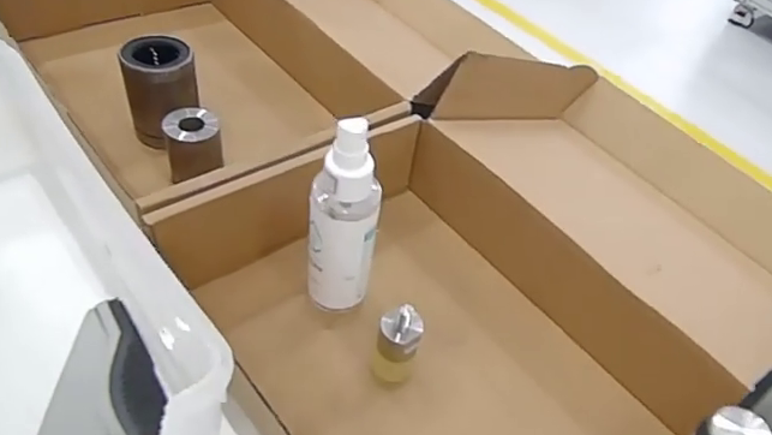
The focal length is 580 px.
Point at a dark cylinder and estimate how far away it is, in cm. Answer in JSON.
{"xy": [155, 64], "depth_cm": 43.6}
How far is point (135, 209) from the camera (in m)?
0.36
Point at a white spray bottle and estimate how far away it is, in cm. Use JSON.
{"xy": [347, 196], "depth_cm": 31.3}
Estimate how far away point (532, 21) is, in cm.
215.6
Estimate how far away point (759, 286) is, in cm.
46.1
